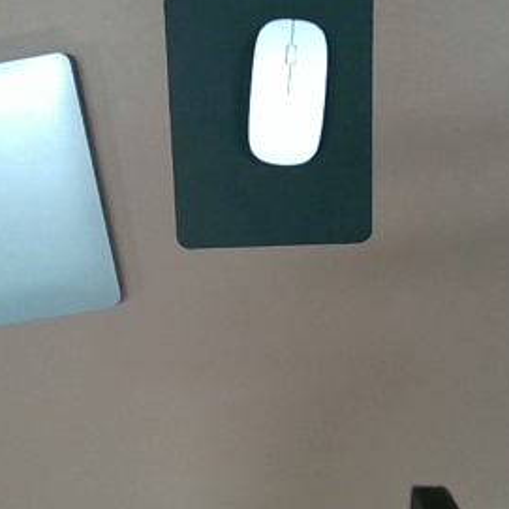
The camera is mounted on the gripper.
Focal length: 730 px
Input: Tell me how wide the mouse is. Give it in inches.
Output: Approximately 2.3 inches
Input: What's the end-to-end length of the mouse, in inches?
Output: Approximately 4.4 inches
